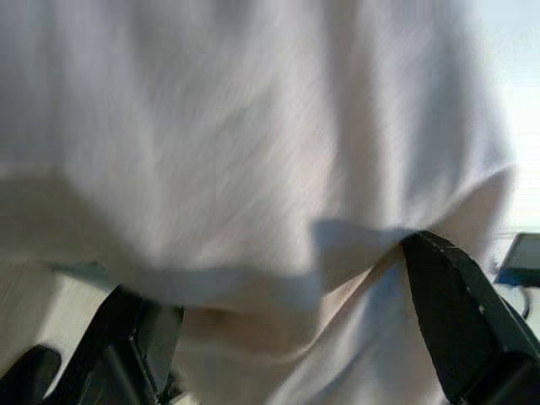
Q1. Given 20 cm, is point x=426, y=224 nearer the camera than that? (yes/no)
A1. yes

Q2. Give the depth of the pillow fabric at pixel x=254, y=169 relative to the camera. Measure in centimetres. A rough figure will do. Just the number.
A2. 7

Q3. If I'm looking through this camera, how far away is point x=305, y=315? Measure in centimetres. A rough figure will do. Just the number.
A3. 9

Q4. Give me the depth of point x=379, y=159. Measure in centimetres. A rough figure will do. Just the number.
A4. 8

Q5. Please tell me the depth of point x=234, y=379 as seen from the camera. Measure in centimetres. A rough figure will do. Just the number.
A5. 11

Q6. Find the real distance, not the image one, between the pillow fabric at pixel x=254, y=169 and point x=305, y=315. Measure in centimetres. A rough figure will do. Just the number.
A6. 5

